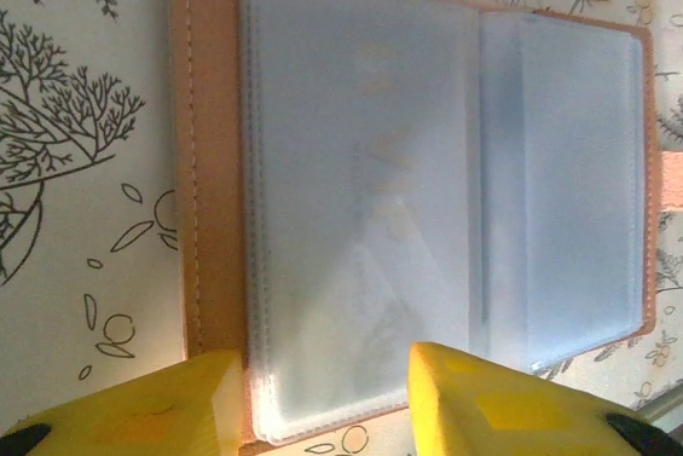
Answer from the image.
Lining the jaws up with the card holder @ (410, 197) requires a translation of 0.020 m to the right and 0.024 m up.
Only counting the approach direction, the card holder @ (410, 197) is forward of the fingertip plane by 0.030 m.
